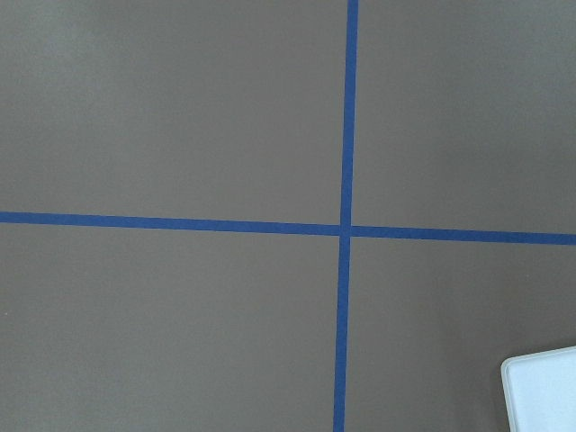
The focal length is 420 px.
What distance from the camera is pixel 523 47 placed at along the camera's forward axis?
391 millimetres

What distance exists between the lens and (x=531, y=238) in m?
0.384

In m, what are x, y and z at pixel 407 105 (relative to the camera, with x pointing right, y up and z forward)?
(0.110, 0.105, 0.389)

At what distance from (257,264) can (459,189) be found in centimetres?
19.8

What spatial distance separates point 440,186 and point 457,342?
14.3 cm

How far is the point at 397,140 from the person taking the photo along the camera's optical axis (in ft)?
1.273

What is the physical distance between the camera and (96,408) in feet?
1.248

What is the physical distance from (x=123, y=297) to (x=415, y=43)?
0.359 metres

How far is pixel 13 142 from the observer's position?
39.0cm

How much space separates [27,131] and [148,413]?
0.931ft

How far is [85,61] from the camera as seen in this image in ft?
1.289

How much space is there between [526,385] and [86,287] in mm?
409

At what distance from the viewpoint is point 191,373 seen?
38.1 cm

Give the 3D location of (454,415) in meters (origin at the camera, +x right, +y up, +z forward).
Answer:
(0.150, -0.178, 0.378)

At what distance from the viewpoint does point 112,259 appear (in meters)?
0.386

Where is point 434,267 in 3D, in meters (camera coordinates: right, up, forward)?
(0.133, -0.045, 0.383)

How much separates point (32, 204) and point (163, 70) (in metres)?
0.174

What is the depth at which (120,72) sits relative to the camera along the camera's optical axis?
0.392 meters
